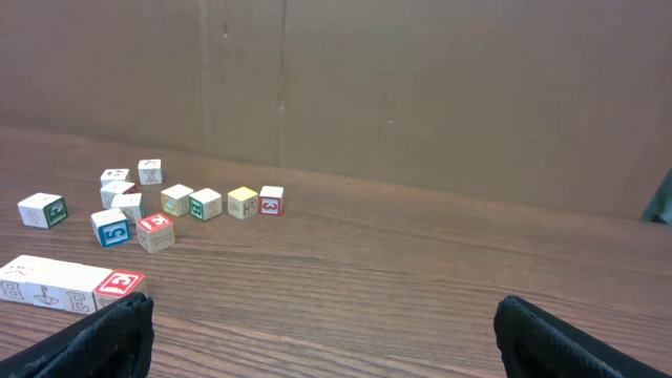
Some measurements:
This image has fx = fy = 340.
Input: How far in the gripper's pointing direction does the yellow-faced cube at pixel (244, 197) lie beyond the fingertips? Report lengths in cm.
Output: 34
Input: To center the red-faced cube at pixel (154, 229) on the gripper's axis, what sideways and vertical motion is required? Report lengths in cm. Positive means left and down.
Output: +20, +13
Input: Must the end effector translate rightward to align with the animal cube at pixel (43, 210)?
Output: no
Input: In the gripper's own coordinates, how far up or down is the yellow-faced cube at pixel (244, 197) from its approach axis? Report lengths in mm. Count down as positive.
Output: +132
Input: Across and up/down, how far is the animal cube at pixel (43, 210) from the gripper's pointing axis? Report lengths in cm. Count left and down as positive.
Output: +34, +12
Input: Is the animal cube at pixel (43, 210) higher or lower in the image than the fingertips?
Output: higher
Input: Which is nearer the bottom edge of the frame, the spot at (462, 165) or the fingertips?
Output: the fingertips
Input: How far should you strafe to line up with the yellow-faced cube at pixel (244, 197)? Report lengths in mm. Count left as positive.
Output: +122
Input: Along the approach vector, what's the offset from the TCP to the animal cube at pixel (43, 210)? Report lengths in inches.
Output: 11
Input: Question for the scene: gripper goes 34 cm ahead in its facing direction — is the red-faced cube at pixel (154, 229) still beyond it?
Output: no
